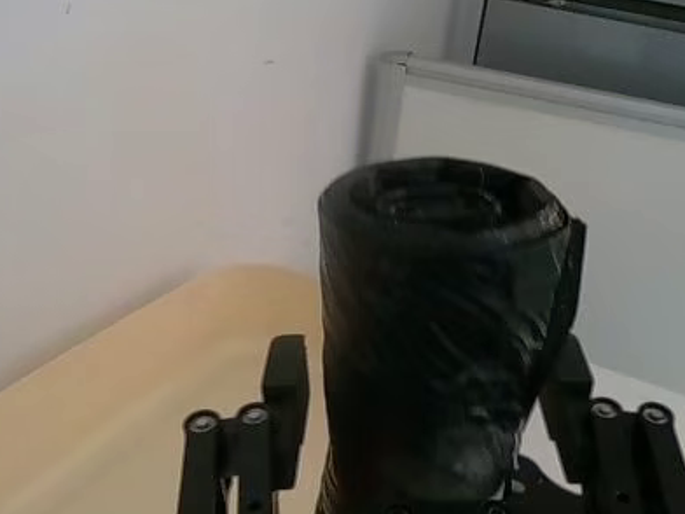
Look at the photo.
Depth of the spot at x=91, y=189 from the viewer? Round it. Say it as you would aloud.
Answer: Nineteen inches.
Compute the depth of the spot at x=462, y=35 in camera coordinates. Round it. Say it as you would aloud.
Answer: Forty-one inches.
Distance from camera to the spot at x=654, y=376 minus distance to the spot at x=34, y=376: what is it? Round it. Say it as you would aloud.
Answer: Fifteen inches.
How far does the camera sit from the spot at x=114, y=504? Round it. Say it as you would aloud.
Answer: Eighteen inches.
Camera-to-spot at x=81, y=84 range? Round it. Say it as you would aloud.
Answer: Eighteen inches.
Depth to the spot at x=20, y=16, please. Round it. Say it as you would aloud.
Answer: Sixteen inches.
